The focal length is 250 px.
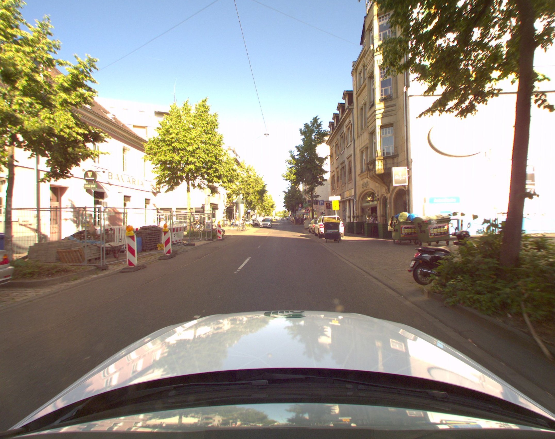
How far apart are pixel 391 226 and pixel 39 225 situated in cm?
1839

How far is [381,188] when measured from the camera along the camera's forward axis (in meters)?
18.0

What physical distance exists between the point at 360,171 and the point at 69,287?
69.6ft

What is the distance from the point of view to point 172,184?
22482 millimetres

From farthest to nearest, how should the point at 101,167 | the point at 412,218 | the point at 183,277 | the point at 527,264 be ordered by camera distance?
the point at 101,167 → the point at 412,218 → the point at 183,277 → the point at 527,264

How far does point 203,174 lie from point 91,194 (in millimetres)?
7581

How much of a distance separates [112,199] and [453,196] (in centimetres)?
2211

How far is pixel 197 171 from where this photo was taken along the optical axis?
61.4 ft

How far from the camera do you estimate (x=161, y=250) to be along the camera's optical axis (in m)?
12.7

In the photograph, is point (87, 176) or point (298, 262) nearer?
point (298, 262)

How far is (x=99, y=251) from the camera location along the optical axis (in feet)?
32.1

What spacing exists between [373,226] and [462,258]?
45.6ft

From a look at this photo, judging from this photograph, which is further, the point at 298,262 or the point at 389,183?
the point at 389,183

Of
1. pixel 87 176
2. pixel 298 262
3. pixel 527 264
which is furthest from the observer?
pixel 87 176

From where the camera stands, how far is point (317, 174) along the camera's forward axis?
2661cm

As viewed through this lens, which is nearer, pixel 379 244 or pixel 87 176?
pixel 379 244

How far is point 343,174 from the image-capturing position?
2901cm

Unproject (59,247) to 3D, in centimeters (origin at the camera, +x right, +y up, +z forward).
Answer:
(-762, -97, 887)

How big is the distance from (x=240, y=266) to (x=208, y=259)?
2.24 metres

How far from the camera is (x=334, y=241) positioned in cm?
1569

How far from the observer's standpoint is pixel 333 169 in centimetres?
3353

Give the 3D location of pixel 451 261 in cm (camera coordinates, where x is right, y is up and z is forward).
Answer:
(323, -76, 459)

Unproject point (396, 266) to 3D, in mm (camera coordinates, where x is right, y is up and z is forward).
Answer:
(3657, -1398, 7569)
